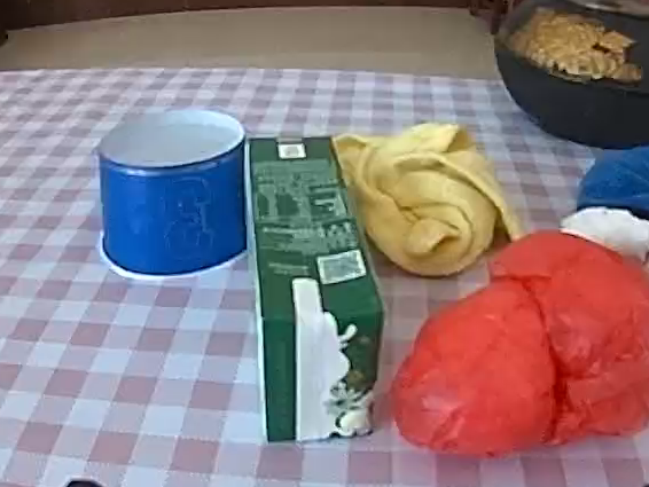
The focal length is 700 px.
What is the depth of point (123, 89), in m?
0.501
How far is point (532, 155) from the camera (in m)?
0.429
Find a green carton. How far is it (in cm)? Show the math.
Position in the image: (317, 287)
Edges: (255, 291), (376, 281)
Span in the image = √((376 − 255)² + (291 − 281)²) = 121 px
Physical span ≈ 3.8 cm
Depth = focal length × physical span / span in the image = 700 × 3.8 / 121 = 22.0 cm
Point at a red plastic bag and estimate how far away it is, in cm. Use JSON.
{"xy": [565, 348], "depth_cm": 21.4}
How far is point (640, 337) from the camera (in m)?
0.212
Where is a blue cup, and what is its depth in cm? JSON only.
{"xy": [170, 173], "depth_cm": 28.7}
